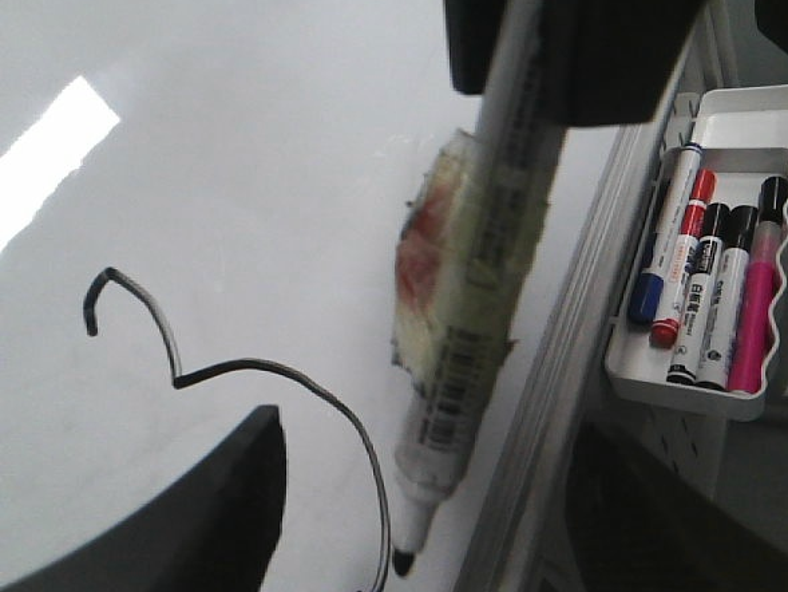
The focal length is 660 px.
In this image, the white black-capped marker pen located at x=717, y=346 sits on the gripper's right.
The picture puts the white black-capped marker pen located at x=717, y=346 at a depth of 37.7 centimeters.
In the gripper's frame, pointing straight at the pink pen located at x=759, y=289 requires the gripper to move down.
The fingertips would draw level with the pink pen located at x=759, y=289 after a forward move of 26.2 centimeters.
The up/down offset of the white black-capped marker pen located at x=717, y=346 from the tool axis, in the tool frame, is 10.2 centimeters down.
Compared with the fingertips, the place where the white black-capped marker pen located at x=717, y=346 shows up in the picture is higher.
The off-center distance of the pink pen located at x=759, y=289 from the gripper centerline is 19.9 centimeters to the right.
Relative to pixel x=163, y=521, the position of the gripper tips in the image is higher.
